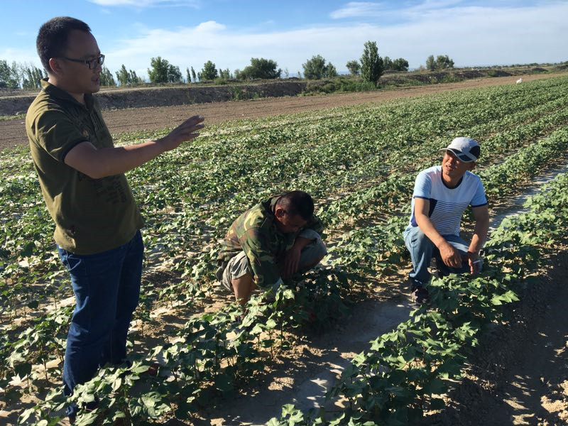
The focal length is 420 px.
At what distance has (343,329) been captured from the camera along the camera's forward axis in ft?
11.5

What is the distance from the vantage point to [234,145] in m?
13.3

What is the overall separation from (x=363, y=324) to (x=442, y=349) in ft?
3.40

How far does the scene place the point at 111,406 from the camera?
7.64ft

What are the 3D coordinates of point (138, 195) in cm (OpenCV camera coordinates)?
(-270, -32, 784)

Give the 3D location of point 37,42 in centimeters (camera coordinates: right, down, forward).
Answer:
(-117, -81, 200)

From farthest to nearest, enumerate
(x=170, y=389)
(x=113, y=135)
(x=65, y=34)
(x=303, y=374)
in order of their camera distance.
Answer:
1. (x=113, y=135)
2. (x=303, y=374)
3. (x=170, y=389)
4. (x=65, y=34)

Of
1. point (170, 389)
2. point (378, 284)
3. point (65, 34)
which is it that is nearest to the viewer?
point (65, 34)

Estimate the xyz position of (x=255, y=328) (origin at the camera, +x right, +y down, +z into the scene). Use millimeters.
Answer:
(-190, 781, 2857)

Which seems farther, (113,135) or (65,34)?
(113,135)

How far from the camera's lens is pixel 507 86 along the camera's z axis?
32.0m

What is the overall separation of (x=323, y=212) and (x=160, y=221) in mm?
2726

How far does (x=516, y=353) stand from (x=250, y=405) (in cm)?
198

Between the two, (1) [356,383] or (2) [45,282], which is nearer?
(1) [356,383]

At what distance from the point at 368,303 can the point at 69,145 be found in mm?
2869

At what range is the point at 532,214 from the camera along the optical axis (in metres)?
4.57

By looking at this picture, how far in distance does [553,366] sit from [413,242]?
1.36 metres

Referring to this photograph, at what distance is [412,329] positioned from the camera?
2.96m

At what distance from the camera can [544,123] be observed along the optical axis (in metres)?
13.0

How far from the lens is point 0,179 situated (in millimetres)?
9828

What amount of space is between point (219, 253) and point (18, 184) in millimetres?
6999

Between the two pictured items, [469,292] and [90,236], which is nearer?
[90,236]

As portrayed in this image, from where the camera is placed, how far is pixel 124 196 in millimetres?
2416
